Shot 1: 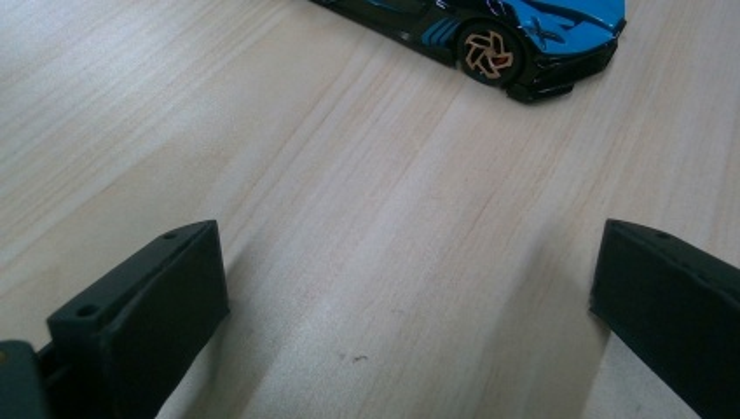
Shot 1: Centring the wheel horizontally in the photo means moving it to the left.
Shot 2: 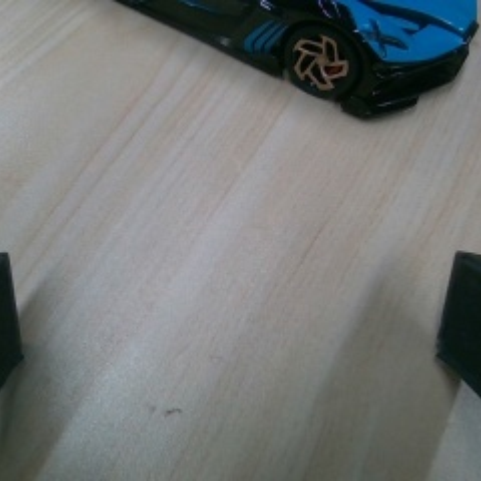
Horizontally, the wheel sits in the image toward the right.
